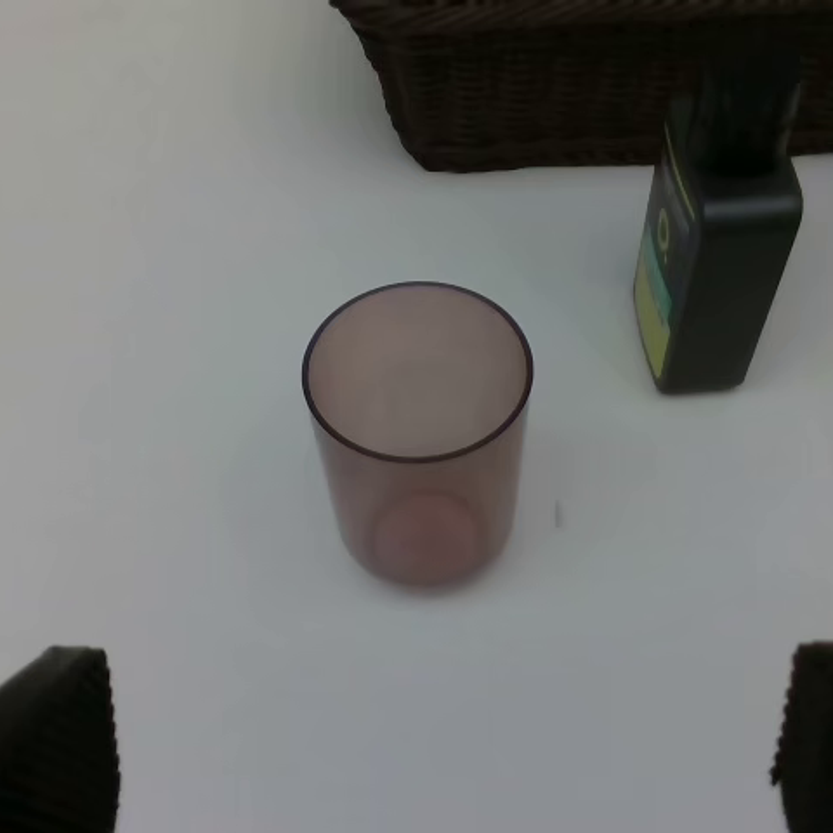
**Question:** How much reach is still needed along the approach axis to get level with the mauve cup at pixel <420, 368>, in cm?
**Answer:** 23.9 cm.

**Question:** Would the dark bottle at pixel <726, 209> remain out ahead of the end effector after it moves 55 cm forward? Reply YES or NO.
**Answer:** NO.

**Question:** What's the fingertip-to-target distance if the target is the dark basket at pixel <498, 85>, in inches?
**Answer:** 15.6 in.

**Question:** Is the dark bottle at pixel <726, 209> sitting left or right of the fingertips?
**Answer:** Right.

